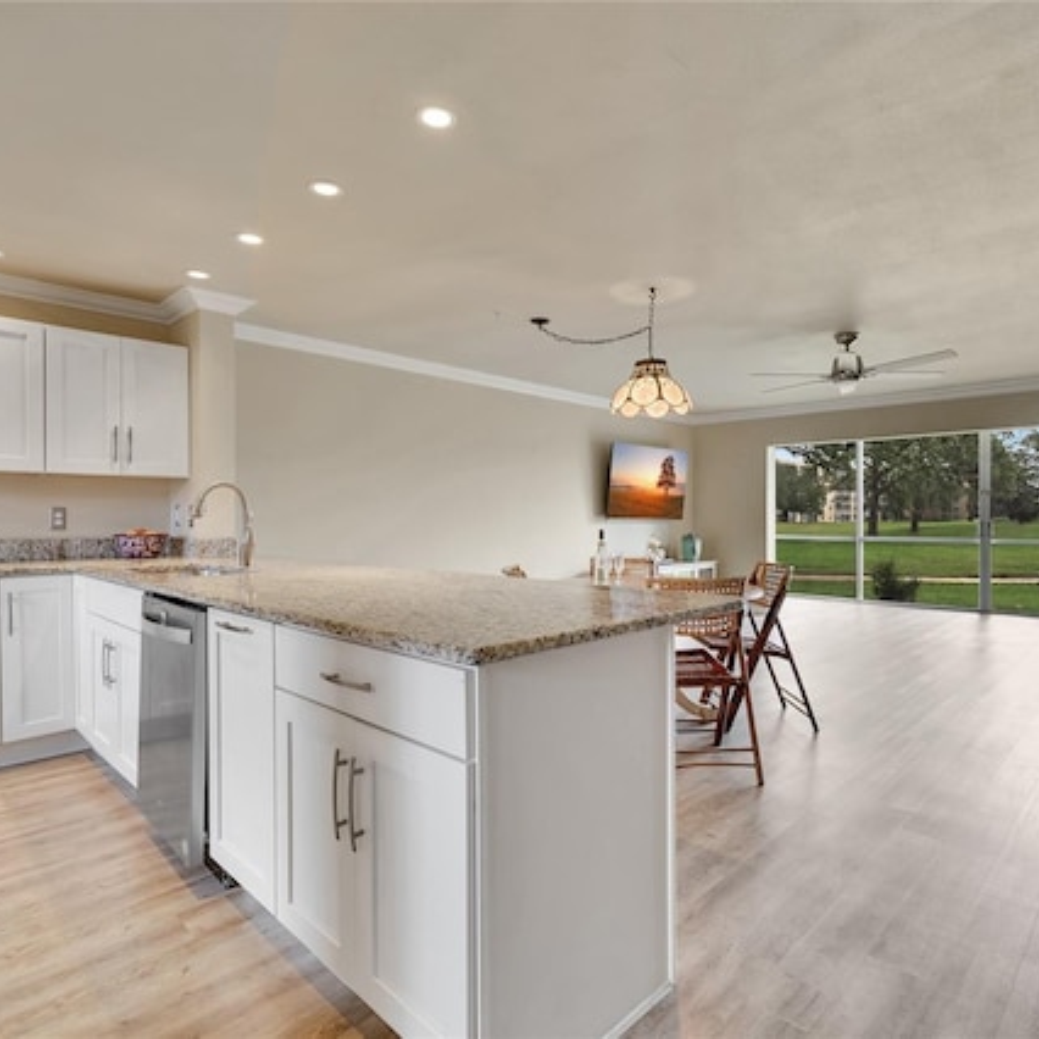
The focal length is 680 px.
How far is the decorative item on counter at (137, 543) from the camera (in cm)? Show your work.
Edge pixels: (113, 543), (168, 543)
Real span ≈ 31.3 cm
Apparent span = 168 - 113 = 55 px
Distance = focal length * real span / apparent span = 680 * 31.3 / 55 = 387.0 cm
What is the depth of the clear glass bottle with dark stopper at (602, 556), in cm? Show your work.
Edge pixels: (600, 528), (600, 585)
Real span ≈ 29.9 cm
Apparent span = 585 - 528 = 57 px
Distance = focal length * real span / apparent span = 680 * 29.9 / 57 = 356.7 cm
